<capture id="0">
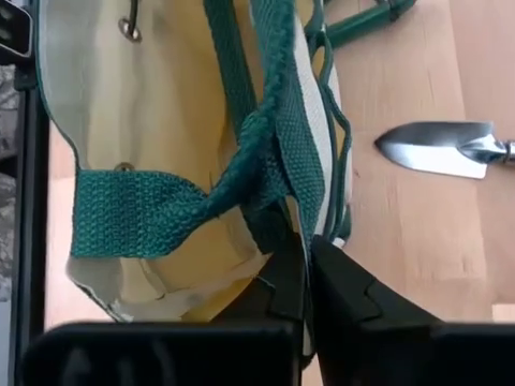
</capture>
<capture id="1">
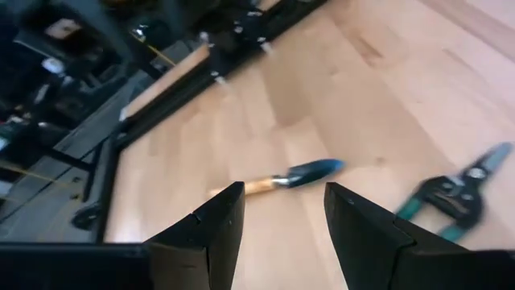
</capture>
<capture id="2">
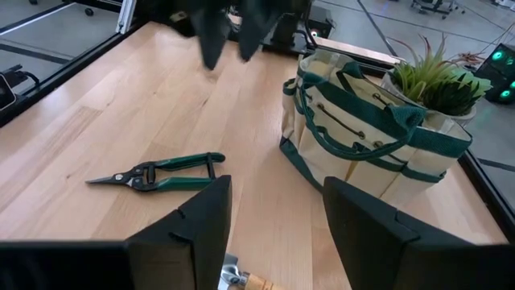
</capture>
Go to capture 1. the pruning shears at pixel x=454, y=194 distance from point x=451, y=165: 3.2 cm.
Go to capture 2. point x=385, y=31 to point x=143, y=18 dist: 374.7 cm.
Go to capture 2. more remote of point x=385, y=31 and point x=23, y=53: Point x=385, y=31.
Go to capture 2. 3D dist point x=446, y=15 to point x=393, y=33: 184.7 cm.
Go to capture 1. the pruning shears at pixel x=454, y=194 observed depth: 21.1 cm.
